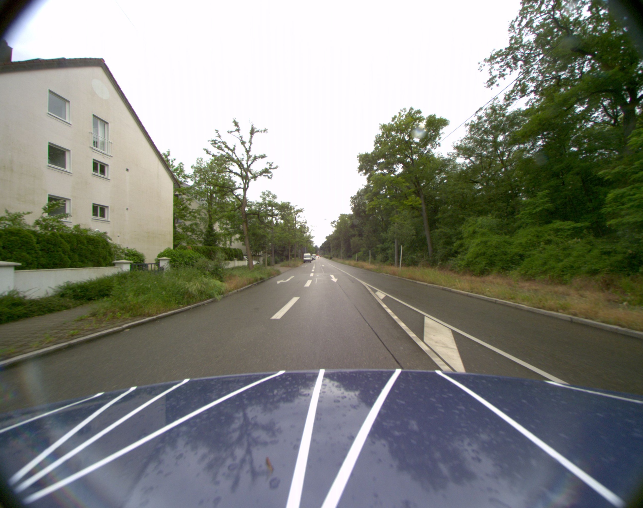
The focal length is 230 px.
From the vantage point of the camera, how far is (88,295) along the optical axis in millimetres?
7679

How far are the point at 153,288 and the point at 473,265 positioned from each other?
62.9 ft

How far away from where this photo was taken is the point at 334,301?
814 centimetres

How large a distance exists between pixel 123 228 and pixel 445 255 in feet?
84.7

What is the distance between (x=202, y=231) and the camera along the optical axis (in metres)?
26.4

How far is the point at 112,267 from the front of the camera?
10.2 meters

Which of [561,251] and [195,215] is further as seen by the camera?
[195,215]

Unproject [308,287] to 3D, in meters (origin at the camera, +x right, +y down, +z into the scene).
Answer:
(-0.72, 1.65, 11.85)

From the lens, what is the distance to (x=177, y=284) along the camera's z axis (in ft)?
25.0

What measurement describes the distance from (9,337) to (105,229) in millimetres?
12030

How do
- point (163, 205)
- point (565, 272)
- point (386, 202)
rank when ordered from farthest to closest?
point (386, 202) > point (163, 205) > point (565, 272)

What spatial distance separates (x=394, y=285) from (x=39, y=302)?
14067mm

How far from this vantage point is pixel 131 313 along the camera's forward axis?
5841mm

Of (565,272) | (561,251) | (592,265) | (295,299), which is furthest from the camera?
(561,251)

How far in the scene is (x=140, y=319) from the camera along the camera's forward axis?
578 cm

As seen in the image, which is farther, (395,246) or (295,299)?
(395,246)

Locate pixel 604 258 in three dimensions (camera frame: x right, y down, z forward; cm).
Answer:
(1262, 7, 1010)

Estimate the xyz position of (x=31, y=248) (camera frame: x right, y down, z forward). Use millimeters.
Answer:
(-9101, -244, 7063)

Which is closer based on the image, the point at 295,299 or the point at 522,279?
the point at 295,299

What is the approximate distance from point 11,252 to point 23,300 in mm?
1489

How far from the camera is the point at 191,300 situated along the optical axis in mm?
7528

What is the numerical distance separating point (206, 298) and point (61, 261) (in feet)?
16.1

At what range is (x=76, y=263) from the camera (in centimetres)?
833
